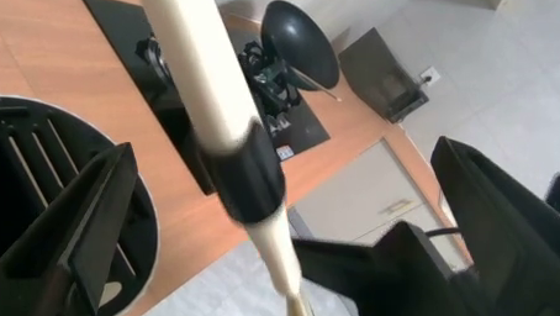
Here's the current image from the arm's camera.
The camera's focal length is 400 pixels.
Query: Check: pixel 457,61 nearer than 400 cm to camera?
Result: Yes
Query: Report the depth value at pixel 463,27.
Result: 170.0 cm from the camera.
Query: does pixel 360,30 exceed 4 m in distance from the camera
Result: No
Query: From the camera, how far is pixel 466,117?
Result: 174.1 cm, roughly.
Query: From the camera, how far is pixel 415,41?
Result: Somewhere near 176.6 cm.
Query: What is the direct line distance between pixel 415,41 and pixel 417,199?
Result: I get 67.9 cm.
